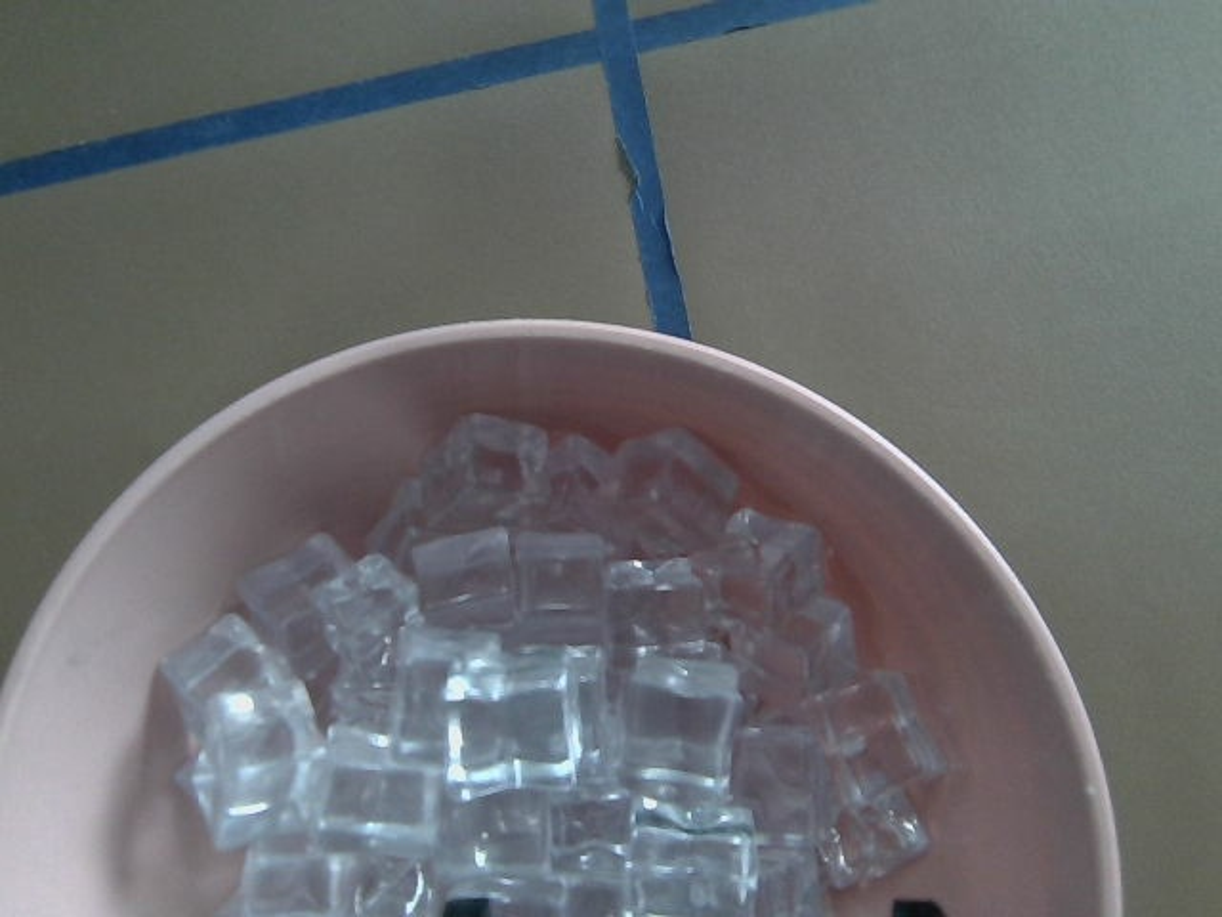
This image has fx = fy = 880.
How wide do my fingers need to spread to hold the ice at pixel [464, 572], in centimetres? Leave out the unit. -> 2.1
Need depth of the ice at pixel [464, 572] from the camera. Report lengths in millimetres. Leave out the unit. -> 204
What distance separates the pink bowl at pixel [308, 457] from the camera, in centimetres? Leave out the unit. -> 18.6
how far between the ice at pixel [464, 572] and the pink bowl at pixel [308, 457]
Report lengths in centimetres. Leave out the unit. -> 4.4
